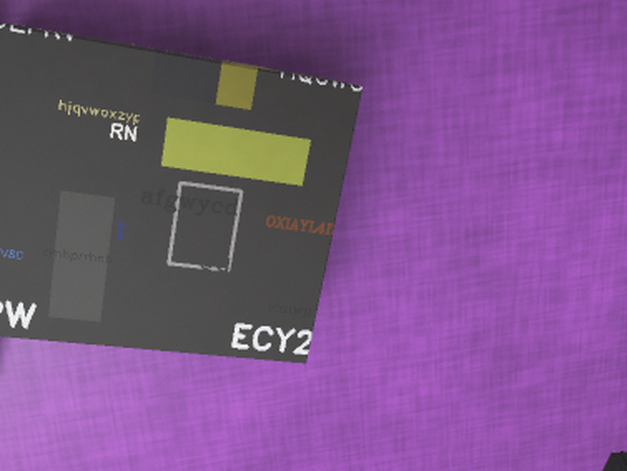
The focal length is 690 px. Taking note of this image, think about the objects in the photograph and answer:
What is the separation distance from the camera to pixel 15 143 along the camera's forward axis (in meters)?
0.250

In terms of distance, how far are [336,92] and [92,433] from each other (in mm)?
211

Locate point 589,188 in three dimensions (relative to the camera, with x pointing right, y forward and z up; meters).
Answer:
(0.142, 0.369, 0.024)

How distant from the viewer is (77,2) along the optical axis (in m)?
0.288

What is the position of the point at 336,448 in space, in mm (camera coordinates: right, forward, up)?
(12, 379, -116)

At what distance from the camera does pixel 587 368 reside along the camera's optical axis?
401 millimetres

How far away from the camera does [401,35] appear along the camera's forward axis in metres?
0.324

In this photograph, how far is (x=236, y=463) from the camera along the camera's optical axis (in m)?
0.367

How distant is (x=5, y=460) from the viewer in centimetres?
33.7

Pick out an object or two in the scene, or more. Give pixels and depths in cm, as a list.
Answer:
- box (155,197): 26.7 cm

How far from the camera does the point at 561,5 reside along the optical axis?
0.338m

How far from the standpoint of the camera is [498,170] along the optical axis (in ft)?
1.163
